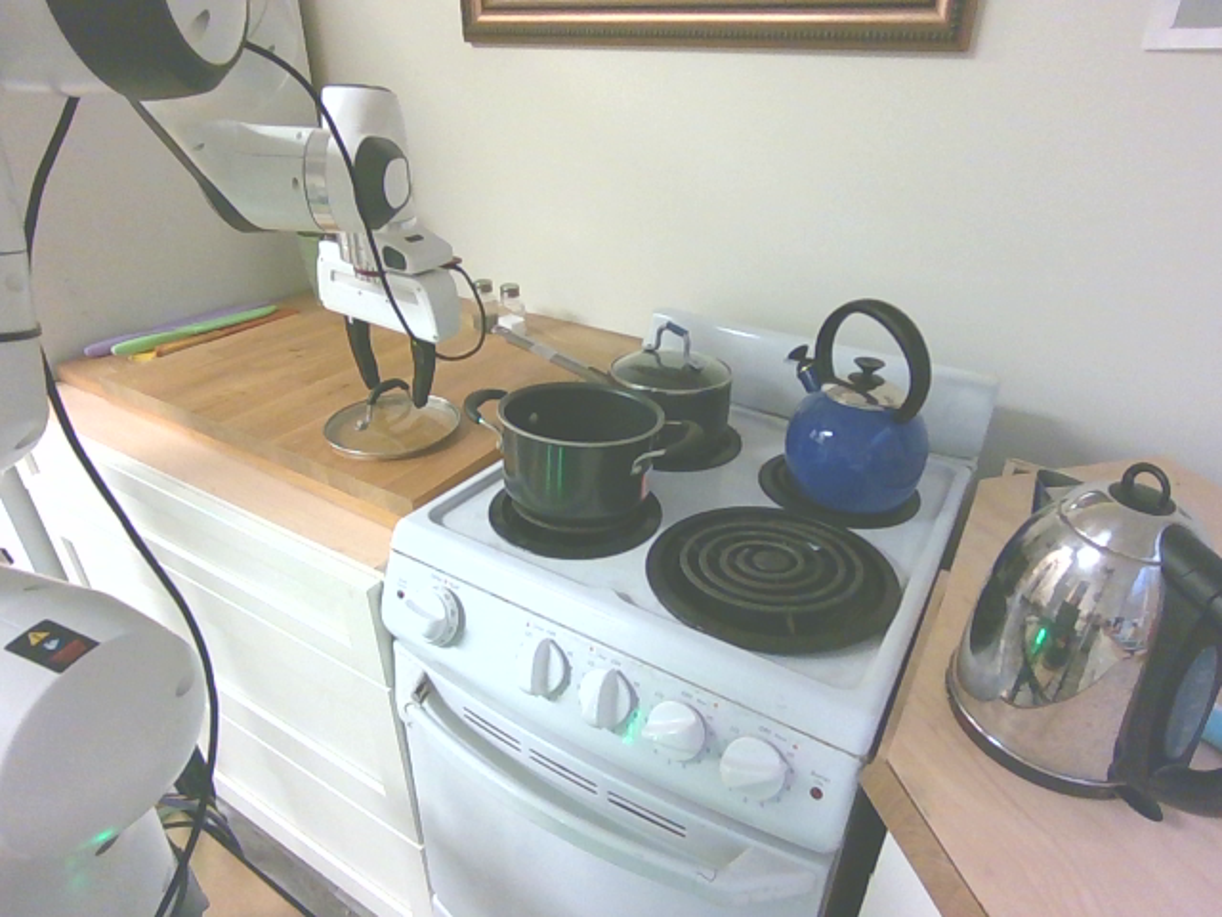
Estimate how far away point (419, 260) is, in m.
0.792
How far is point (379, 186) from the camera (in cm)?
70.1
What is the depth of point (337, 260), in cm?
87.1
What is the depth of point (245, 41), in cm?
46.9
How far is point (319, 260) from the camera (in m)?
0.888
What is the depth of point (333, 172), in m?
0.683
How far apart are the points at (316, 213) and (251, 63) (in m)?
0.227
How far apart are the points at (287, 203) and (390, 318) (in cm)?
18.7
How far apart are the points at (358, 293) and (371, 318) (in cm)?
3.2
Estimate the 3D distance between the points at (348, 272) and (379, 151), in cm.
20.1
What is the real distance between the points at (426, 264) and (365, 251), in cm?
6.8
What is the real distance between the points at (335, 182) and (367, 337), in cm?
26.6
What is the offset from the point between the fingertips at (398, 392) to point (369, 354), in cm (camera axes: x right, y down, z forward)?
-3.4, -4.7, -0.5
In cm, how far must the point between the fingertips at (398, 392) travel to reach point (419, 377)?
6.8
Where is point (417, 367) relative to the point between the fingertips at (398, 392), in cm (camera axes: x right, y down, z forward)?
3.9, -2.4, -5.9
